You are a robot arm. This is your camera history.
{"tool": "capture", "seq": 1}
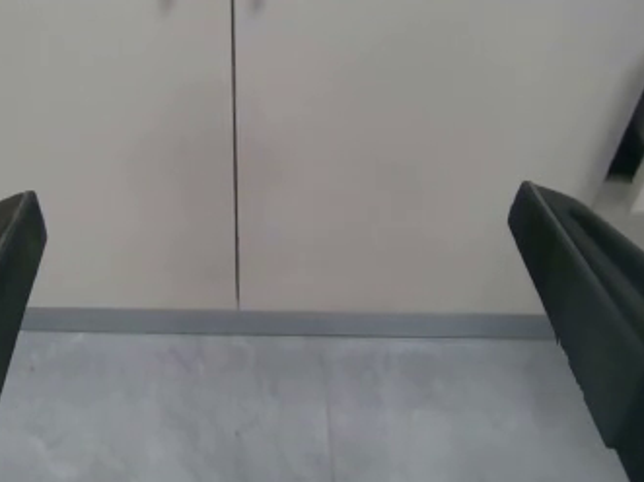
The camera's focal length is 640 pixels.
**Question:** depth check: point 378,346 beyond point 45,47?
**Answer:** yes

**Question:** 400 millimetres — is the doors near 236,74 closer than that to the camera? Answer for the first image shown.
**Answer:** no

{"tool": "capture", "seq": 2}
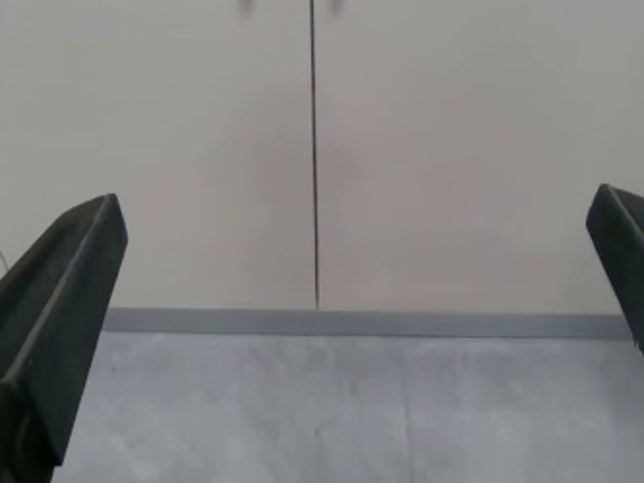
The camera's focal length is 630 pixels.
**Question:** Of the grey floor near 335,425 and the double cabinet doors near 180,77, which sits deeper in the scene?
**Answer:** the grey floor

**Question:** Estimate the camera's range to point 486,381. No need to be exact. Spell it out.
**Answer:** nine hundred thirty-eight millimetres

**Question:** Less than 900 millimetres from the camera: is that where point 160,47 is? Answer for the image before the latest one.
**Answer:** yes

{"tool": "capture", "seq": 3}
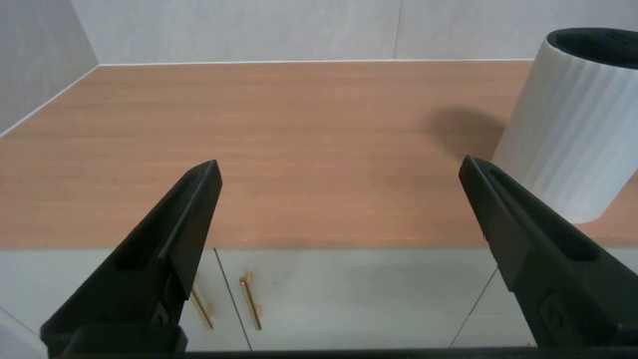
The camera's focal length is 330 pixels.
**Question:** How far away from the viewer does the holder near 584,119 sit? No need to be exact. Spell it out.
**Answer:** three hundred fifty-one millimetres

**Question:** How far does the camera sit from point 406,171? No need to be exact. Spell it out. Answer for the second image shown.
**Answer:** seven hundred twenty-eight millimetres

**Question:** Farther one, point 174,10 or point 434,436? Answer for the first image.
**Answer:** point 434,436

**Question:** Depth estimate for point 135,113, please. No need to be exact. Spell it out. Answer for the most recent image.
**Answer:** six hundred fifty-six millimetres

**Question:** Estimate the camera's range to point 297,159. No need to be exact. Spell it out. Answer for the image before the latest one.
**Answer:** seven hundred seventeen millimetres

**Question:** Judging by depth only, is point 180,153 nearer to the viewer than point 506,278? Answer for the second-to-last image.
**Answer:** yes

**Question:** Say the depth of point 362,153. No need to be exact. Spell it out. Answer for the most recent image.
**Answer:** five hundred fifty-three millimetres

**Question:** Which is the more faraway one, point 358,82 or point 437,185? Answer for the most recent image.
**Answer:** point 358,82

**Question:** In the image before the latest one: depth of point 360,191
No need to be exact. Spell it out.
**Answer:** seven hundred fifty millimetres

